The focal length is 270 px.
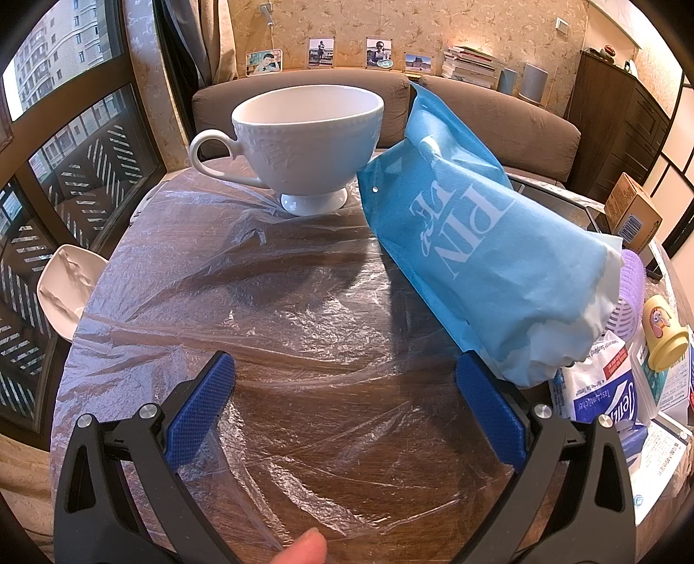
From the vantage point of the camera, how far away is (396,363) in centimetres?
11.5

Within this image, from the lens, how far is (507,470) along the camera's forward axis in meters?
0.081

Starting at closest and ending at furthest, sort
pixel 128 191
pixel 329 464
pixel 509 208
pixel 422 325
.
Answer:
1. pixel 509 208
2. pixel 329 464
3. pixel 422 325
4. pixel 128 191

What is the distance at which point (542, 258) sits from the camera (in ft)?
0.202

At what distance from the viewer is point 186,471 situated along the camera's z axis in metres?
0.080

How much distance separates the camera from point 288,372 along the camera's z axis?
0.111m

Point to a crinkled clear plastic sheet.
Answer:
(260,313)

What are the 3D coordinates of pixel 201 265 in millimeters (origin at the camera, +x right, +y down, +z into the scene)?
(-87, -11, 145)

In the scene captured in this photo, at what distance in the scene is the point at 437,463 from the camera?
0.287ft

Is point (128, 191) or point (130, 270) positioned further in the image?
point (128, 191)

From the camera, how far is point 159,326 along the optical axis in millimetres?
121

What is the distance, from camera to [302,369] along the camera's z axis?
4.43 inches

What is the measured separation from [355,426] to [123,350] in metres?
0.134

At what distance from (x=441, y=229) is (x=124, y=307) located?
18.3cm

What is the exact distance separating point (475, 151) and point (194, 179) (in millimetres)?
225

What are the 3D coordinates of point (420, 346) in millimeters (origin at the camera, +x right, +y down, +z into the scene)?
(36, 30, 120)

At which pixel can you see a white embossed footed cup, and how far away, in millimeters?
(308,143), 113 millimeters

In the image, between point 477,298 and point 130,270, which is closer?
point 477,298

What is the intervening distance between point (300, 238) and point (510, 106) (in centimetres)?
129.5
